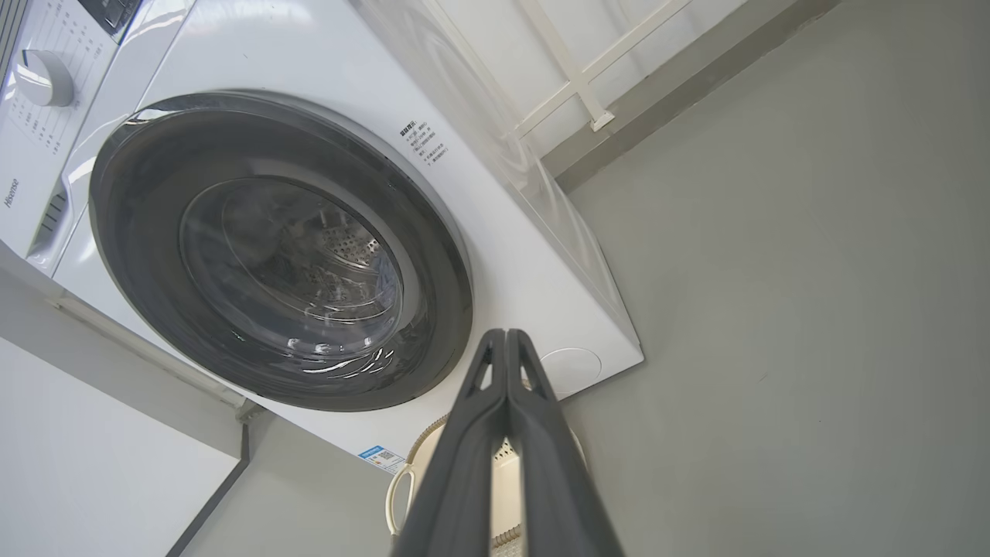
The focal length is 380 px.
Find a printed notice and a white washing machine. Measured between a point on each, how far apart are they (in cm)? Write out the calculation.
Printed notice: pixel (418, 132), depth ≈ 38.0 cm
White washing machine: pixel (307, 225), depth ≈ 48.2 cm
Difference across the image ≈ 18.0 cm
Depth difference = 48.2 − 38.0 = 10.2 cm
Total distance = √(difference across the image² + depth difference²) = √(18.0² + 10.2²) = 20.7 cm
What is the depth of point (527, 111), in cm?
109.2
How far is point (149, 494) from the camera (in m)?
1.303
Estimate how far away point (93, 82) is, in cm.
35.4
